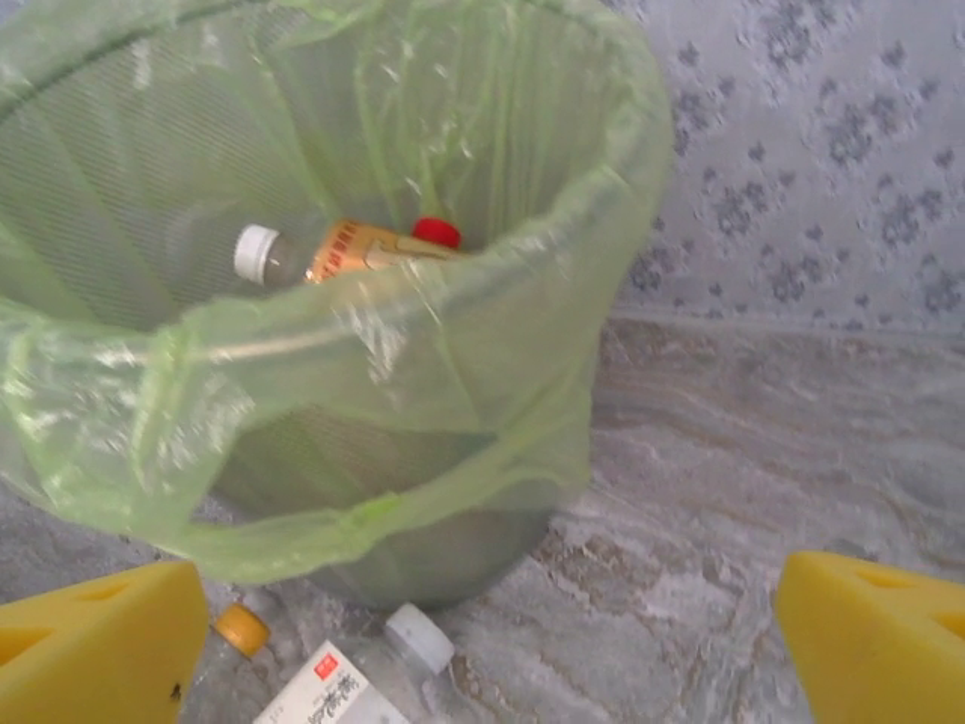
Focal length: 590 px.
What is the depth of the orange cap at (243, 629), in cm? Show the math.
Actual span ≈ 2.8 cm
Opposite edges: (224, 613), (262, 645)
Apparent span = √((262 − 224)² + (645 − 613)²) = 50 px
Distance = focal length × actual span / apparent span = 590 × 2.8 / 50 = 33.0 cm
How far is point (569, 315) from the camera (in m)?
0.17
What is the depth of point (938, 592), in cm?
7.4
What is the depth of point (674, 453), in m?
0.42
